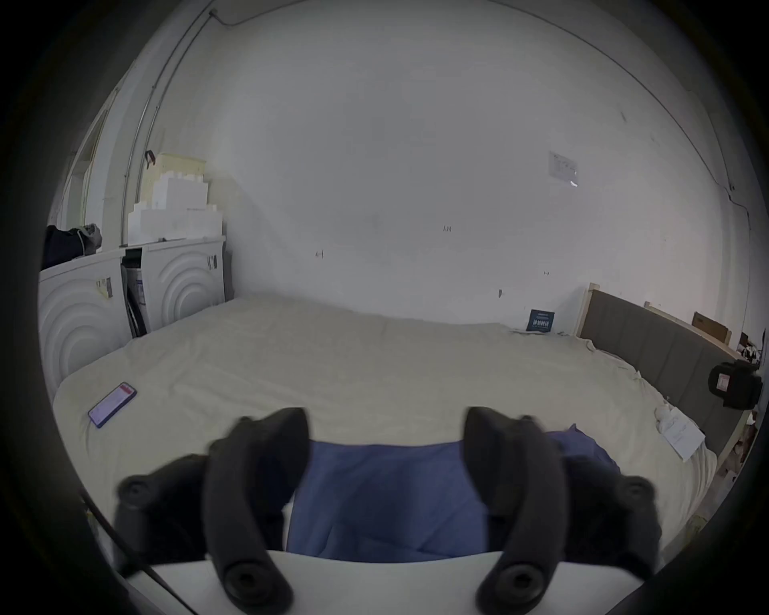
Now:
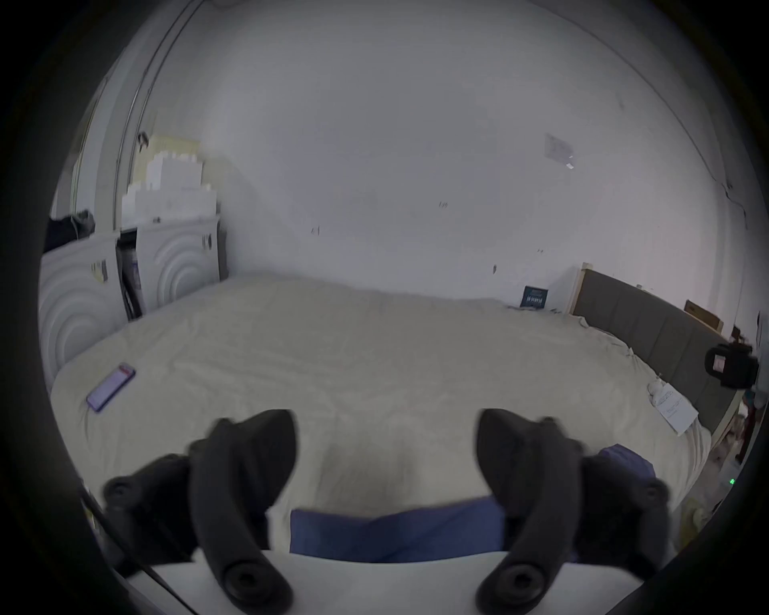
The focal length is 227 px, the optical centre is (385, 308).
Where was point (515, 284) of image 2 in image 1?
[521, 307]
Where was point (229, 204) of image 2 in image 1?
[235, 225]
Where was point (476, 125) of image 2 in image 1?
[479, 145]
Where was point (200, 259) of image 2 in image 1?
[205, 279]
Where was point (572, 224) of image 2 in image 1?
[578, 243]
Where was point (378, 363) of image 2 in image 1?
[377, 395]
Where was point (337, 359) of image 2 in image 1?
[335, 390]
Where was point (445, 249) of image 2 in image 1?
[450, 274]
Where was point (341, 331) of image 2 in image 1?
[342, 359]
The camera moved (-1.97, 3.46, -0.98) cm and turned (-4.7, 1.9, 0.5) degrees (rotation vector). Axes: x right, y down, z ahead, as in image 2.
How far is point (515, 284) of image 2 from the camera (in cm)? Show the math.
Same point in image 1: (521, 307)
Lens distortion: too large to triangulate
Depth: about 115.8 cm
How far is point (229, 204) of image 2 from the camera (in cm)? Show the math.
Same point in image 1: (235, 225)
Lens distortion: too large to triangulate
Depth: about 111.3 cm
